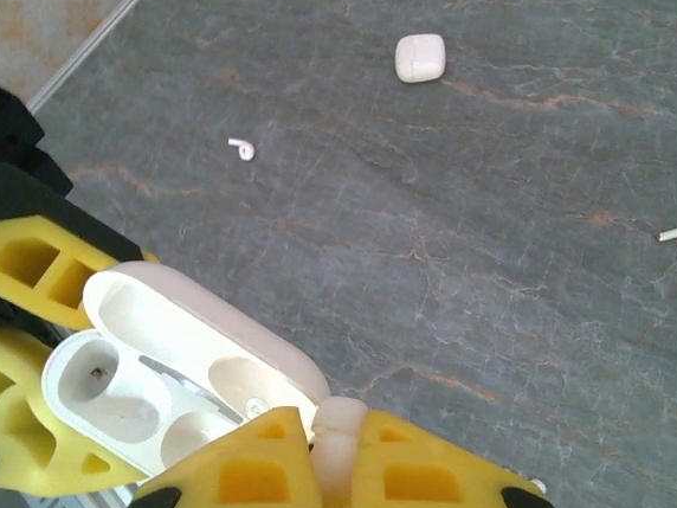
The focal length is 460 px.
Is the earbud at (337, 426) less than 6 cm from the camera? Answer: No
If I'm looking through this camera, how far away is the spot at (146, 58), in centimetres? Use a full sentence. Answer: The distance between the lens and the spot at (146, 58) is 51.7 cm.
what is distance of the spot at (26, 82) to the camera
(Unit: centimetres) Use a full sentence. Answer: The spot at (26, 82) appears at a camera distance of 59.1 cm.
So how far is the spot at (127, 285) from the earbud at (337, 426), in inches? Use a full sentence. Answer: The distance from the spot at (127, 285) to the earbud at (337, 426) is 2.0 in.
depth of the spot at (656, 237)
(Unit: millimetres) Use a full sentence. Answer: Seen from the camera, the spot at (656, 237) lies at a depth of 358 mm.
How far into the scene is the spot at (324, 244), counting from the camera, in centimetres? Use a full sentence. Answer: Looking through the camera, the spot at (324, 244) is about 41.6 cm away.
